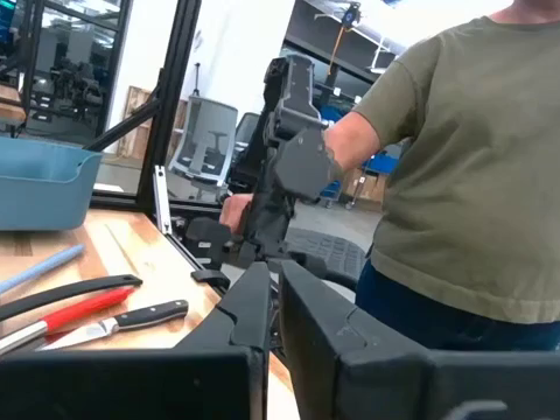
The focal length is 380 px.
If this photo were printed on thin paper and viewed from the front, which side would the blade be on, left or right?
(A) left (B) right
A
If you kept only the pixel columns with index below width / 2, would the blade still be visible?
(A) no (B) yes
B
